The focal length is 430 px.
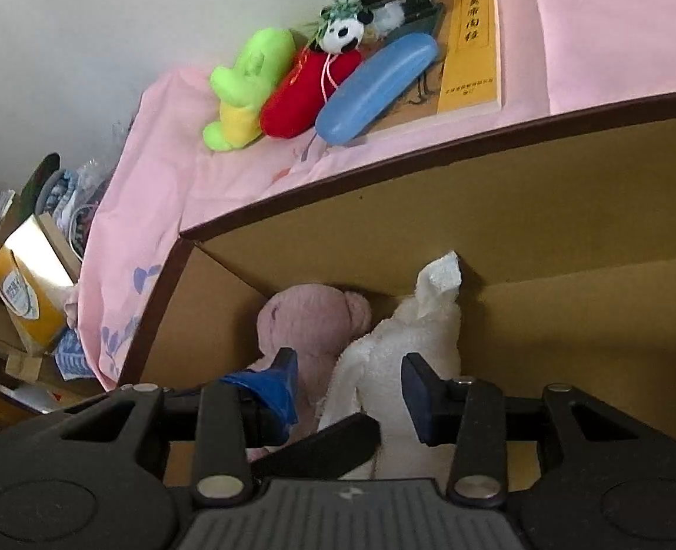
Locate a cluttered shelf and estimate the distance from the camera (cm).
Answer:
(3, 269), 65.0 cm

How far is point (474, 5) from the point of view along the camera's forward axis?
416 mm

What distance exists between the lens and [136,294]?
57.0cm

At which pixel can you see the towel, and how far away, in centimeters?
(415, 340), 20.0 centimeters

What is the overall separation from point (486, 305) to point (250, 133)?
412mm

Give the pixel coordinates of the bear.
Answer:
[315,322]

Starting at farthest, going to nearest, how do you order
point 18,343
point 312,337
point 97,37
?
1. point 18,343
2. point 97,37
3. point 312,337

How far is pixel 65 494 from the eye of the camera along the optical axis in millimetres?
51

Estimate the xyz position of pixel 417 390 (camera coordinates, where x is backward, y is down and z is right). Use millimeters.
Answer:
(-107, 29, 20)

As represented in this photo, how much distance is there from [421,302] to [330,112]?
0.802 feet

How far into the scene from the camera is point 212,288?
0.972 ft

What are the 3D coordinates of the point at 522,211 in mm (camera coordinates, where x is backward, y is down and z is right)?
(-194, -29, 87)

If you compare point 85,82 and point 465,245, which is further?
point 85,82

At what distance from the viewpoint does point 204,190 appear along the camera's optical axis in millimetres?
555

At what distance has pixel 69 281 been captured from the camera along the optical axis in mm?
662

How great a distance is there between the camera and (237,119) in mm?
527

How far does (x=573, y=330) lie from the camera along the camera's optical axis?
207 millimetres

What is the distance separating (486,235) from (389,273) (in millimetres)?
70

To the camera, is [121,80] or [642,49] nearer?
[642,49]

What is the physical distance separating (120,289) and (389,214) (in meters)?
0.512
